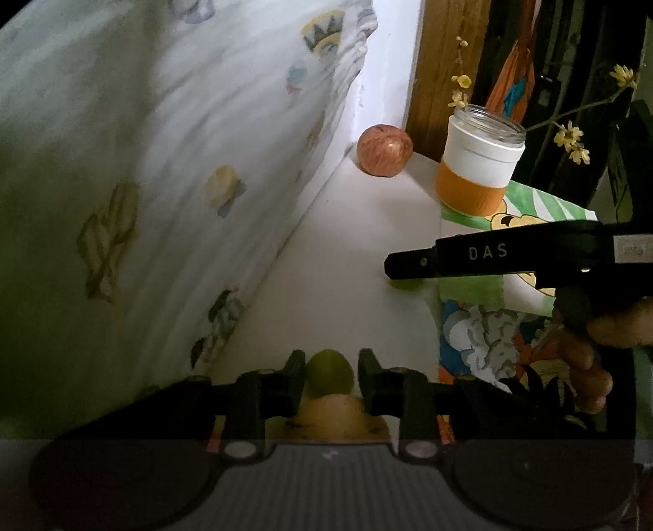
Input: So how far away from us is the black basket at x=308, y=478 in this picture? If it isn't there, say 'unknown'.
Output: unknown
Input: Check whether the camera can see a cartoon-print mat. (yes/no)
Output: Yes
Input: Compared to the spot at x=373, y=491, how much farther from the lens is the yellow fruit at x=335, y=417? If it isn't there, say 'unknown'.
Output: Roughly 7.2 centimetres
Input: what is distance of the red apple to the camera
If it isn't there, say 'unknown'.
Output: Roughly 32.4 centimetres
Input: Say whether the small green fruit at x=328, y=372 sits closer to the lens than the spot at x=365, y=60 does. (yes/no)
If it isn't there, say 'unknown'.
Output: Yes
